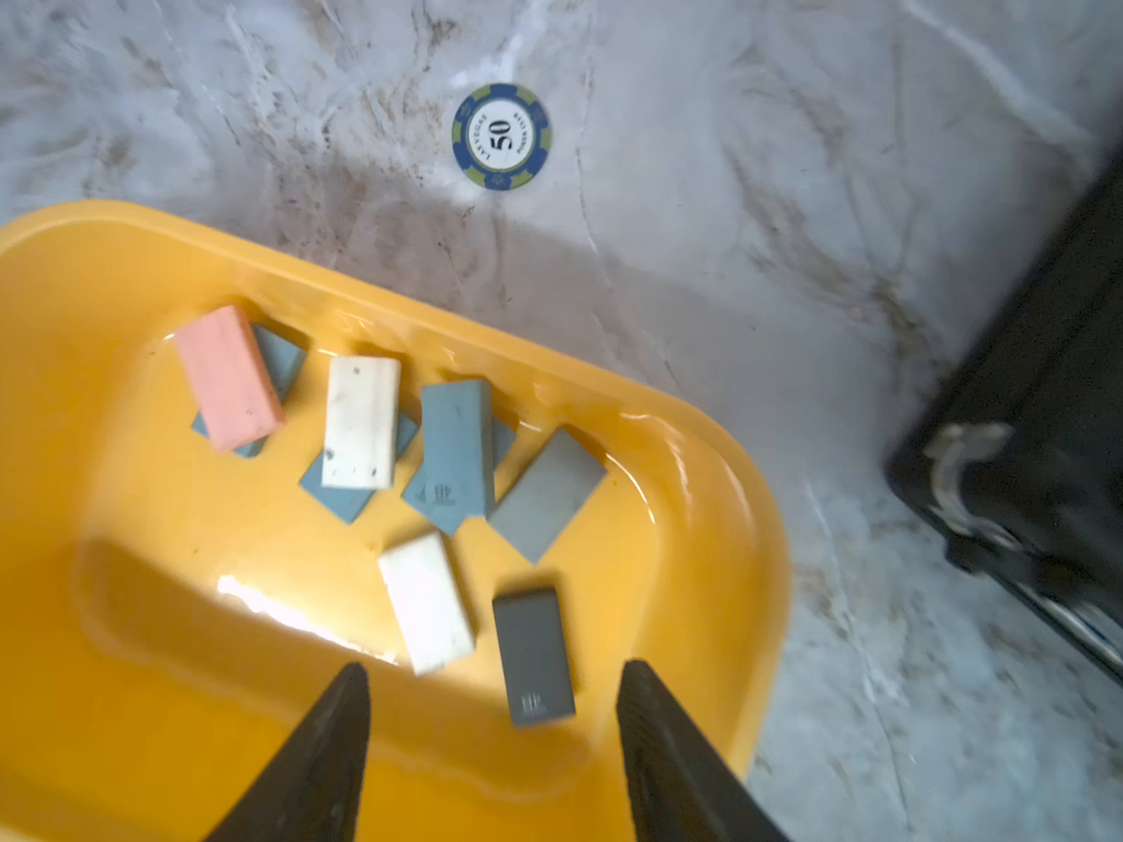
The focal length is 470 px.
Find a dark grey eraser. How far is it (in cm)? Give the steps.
Pixel: (533, 659)
Endpoints: (501, 662), (566, 651)
Apparent size = √((566 - 501)² + (662 - 651)²) = 66 px
Actual size ≈ 2.5 cm
Depth = focal length · actual size / apparent size = 470 · 2.5 / 66 = 17.8 cm
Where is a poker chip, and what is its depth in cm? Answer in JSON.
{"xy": [502, 137], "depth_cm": 19.2}
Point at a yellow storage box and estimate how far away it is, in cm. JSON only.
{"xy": [773, 553], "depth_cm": 12.6}
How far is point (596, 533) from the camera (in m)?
0.188
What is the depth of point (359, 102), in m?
0.194
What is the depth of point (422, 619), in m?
0.180
